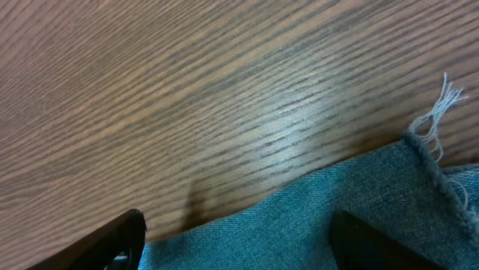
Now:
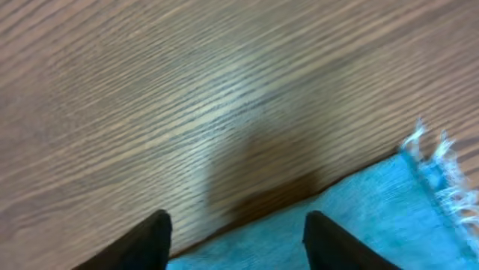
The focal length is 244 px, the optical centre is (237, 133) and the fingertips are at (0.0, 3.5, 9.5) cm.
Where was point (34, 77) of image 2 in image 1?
[22, 58]
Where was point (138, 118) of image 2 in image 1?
[99, 99]
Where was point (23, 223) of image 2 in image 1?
[1, 204]
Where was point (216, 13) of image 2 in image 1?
out of view
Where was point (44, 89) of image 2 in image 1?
[27, 70]
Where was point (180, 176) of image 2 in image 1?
[131, 174]
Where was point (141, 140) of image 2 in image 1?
[99, 127]
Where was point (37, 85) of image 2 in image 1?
[23, 65]
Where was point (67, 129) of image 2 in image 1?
[40, 111]
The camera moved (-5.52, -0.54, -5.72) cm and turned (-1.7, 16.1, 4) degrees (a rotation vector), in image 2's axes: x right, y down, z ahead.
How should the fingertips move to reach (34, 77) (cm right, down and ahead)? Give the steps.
Match in image 1: (22, 58)
Lens distortion: small
Without the rotation = (22, 58) rotated by (1.7, -16.1, -4) degrees = (-158, 42)
Shift in x = -158 − 34 = -192 px
Pixels from centre = -158 − 237 = -395 px
Depth = (focal length × move right − pixels from centre × move ahead) / shift = (244 × (-5.52) − (-395) × (-5.72)) / (-192) = (-1346.88 − 2259.4) / (-192) = -3606.28 / (-192) = 18.8 cm
Right of the camera ≈ -15.9 cm
Down from the camera ≈ -4.4 cm
Offset = (right, down, depth) − fingertips = (-15.9, -4.4, 18.8) − (0.0, 3.5, 9.5) = (-15.9, -7.9, 9.3) cm
Between the fingers? no
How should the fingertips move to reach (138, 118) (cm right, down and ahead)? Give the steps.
Match in image 1: (99, 99)
Lens distortion: small
Without the rotation = (99, 99) rotated by (1.7, -16.1, -4) degrees = (-16, 97)
Shift in x = -16 − 138 = -154 px
Pixels from centre = -16 − 237 = -253 px
Depth = (focal length × move right − pixels from centre × move ahead) / shift = (244 × (-5.52) − (-253) × (-5.72)) / (-154) = (-1346.88 − 1447.16) / (-154) = -2794.04 / (-154) = 18.1 cm
Right of the camera = (x − centre x) × depth / focal length = (138 − 237) × 18.1 / 244 = -7.3 cm
Down from the camera = (y − centre y) × depth / focal length = (118 − 133) × 18.1 / 244 = -1.1 cm
Offset = (right, down, depth) − fingertips = (-7.3, -1.1, 18.1) − (0.0, 3.5, 9.5) = (-7.3, -4.6, 8.6) cm
Between the fingers? no
